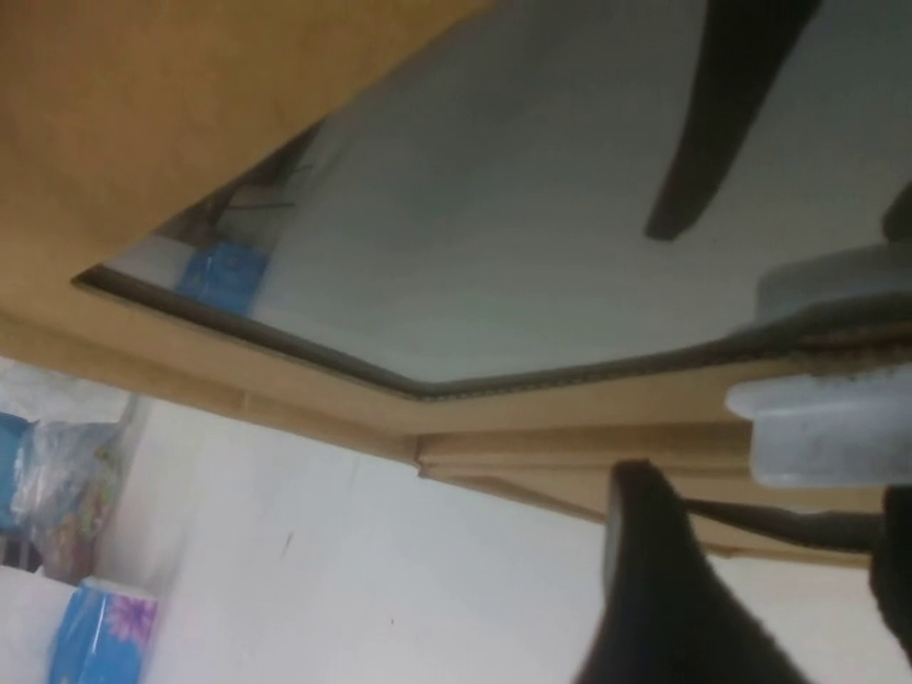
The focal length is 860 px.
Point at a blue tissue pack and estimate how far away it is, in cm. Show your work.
Pixel: (109, 620)
Opposite edges: (60, 628), (146, 649)
Size in the image = √((146 − 60)² + (649 − 628)²) = 89 px
Physical size ≈ 8.7 cm
Distance from the camera = focal length × physical size ÷ size in the image = 860 × 8.7 ÷ 89 = 84.1 cm
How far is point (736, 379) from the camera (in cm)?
14.3
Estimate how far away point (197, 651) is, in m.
0.733
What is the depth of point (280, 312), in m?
0.164
